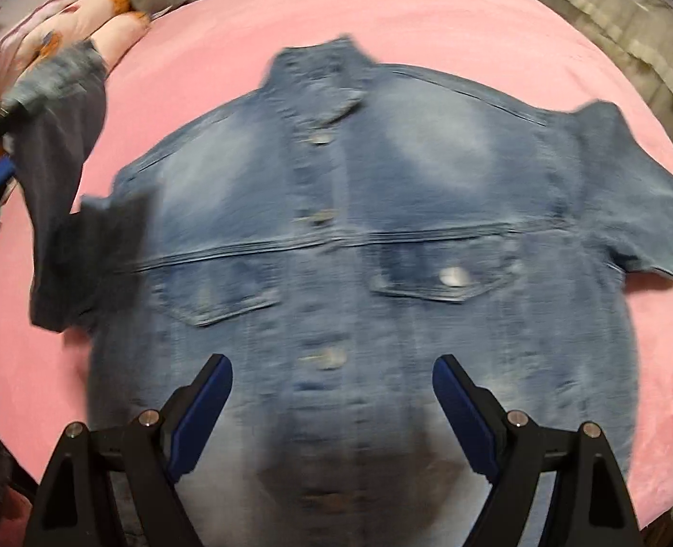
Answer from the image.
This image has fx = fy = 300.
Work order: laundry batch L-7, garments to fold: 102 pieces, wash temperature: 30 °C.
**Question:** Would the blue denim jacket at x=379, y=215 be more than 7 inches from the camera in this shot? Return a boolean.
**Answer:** true

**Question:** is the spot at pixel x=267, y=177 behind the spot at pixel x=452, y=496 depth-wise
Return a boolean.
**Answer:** true

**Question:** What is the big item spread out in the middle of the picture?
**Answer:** It is a blue denim jacket.

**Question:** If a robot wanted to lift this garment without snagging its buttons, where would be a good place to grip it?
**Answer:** By the shoulder seams

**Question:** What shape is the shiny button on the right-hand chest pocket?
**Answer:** The button is round.

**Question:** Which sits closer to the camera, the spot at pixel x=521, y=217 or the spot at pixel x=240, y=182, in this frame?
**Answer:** spot at pixel x=521, y=217

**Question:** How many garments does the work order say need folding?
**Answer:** The work order lists 102 pieces to fold.

